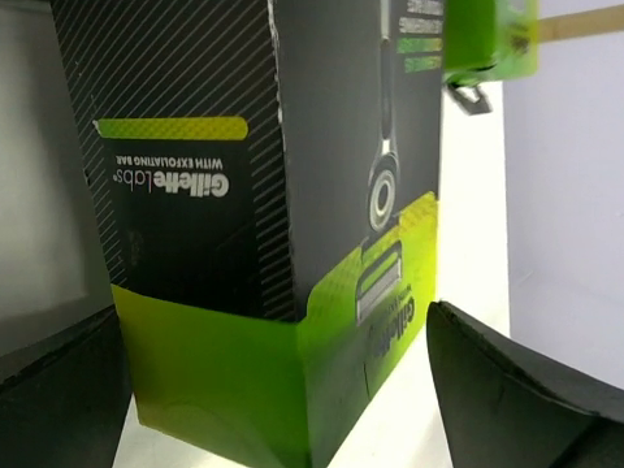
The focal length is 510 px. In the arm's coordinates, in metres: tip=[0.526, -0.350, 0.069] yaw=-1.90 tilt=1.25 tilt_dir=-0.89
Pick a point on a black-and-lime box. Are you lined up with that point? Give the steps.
Black-and-lime box: pixel (254, 70)
Going straight down, the gripper lands at: (288, 307)
Error right in the picture ≈ -0.059 m
Error up in the picture ≈ 0.043 m
Picture right, in the arm's axes = (cos(yaw), sin(yaw)) = (cos(-1.90), sin(-1.90)) = (-0.323, -0.946)
Picture up, in the arm's axes = (-sin(yaw), cos(yaw)) = (0.946, -0.323)
Move = error right × picture right + error up × picture up = -0.059 × (-0.323, -0.946) + 0.043 × (0.946, -0.323) = (0.060, 0.042) m
Goal = tip + move = (0.526, -0.350) + (0.060, 0.042) = (0.586, -0.308) m
Distance to move = √(0.060² + 0.042²) = 0.073 m
Lined up (within 0.02 m)? 0.073 ≥ 0.02, so no
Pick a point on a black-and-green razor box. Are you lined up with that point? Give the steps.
Black-and-green razor box: pixel (492, 31)
Going straight down, the gripper lands at: (288, 307)
Error right in the picture ≈ 0.076 m
Error up in the picture ≈ 0.104 m
Picture right, in the arm's axes = (cos(yaw), sin(yaw)) = (cos(-1.90), sin(-1.90)) = (-0.323, -0.946)
Picture up, in the arm's axes = (-sin(yaw), cos(yaw)) = (0.946, -0.323)
Move = error right × picture right + error up × picture up = 0.076 × (-0.323, -0.946) + 0.104 × (0.946, -0.323) = (0.074, -0.105) m
Goal = tip + move = (0.526, -0.350) + (0.074, -0.105) = (0.600, -0.455) m
Distance to move = √(0.074² + (-0.105)²) = 0.128 m
Lined up (within 0.02 m)? 0.128 ≥ 0.02, so no
